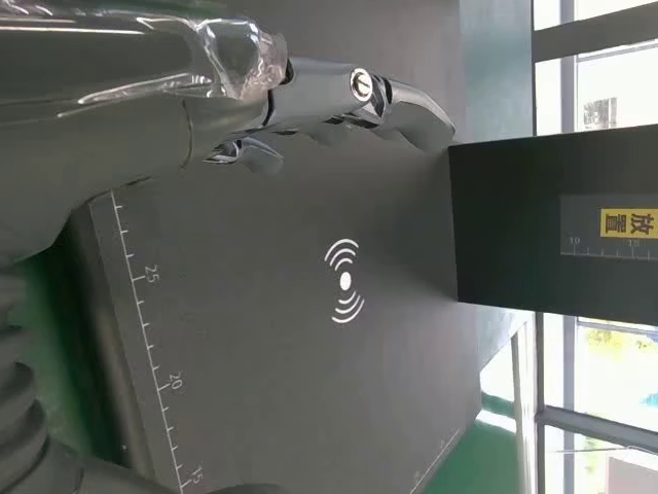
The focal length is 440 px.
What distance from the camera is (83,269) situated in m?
0.166

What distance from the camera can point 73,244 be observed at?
16.3 cm

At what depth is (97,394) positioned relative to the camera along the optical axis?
180 millimetres

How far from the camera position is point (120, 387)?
0.180 metres

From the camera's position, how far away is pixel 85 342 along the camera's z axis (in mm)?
174

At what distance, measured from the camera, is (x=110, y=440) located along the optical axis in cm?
18.5
